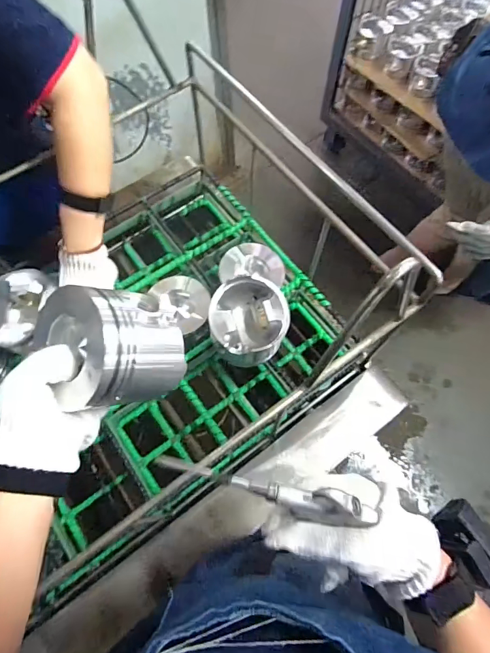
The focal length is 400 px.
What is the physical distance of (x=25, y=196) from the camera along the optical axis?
2.207 feet

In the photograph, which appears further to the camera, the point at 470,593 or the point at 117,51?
the point at 117,51

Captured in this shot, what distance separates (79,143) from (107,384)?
31.5 centimetres

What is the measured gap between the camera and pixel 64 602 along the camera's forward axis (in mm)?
570

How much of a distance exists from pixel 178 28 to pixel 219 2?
13.6cm

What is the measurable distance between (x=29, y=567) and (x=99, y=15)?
1.202 metres

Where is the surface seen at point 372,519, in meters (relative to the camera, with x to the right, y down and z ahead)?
(0.097, 0.148, 0.305)

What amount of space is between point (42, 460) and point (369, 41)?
1.599m

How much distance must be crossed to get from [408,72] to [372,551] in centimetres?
147.6

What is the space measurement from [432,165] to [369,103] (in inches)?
13.19

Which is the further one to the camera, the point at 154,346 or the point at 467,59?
the point at 467,59

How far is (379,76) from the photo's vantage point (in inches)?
54.54

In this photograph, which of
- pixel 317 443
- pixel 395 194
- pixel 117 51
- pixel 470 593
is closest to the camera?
pixel 470 593

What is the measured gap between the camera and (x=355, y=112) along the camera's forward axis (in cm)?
154.4

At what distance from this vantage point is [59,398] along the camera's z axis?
14.05 inches

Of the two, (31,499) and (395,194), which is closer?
(31,499)

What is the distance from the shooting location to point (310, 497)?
306 millimetres

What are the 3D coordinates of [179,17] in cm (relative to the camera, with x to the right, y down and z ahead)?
(-18.5, -87.4, 112.3)

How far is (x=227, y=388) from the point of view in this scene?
702 millimetres

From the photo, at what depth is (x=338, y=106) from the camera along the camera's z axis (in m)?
1.574

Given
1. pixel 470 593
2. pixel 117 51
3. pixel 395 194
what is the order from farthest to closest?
1. pixel 395 194
2. pixel 117 51
3. pixel 470 593

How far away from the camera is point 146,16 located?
1106mm

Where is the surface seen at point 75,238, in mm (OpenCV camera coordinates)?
(-226, -117, 530)
